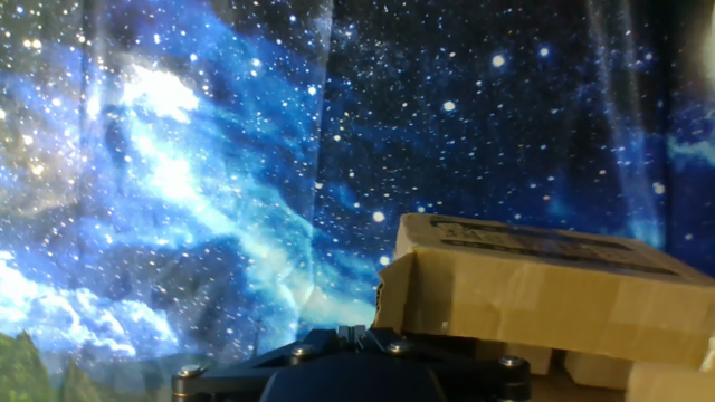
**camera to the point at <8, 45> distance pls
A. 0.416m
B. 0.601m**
A

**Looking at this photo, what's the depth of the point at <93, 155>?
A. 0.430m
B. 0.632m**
A

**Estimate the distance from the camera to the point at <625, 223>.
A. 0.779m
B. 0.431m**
B

